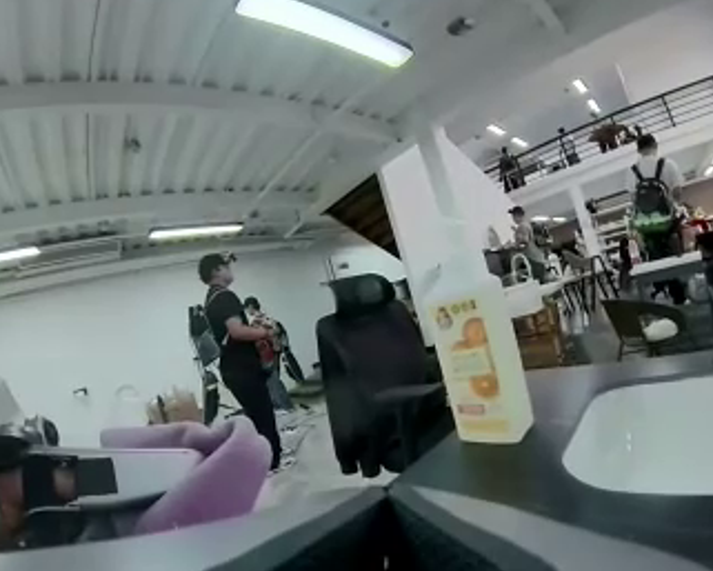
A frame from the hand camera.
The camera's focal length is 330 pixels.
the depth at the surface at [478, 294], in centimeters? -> Approx. 38.8 cm.
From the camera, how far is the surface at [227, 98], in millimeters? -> Approx. 2454 mm.
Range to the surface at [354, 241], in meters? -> Approx. 6.346 m.
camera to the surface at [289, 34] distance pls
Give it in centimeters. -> Approx. 208.7 cm.
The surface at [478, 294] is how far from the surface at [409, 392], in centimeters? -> Approx. 63.4 cm.
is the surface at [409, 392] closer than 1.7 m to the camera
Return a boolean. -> True
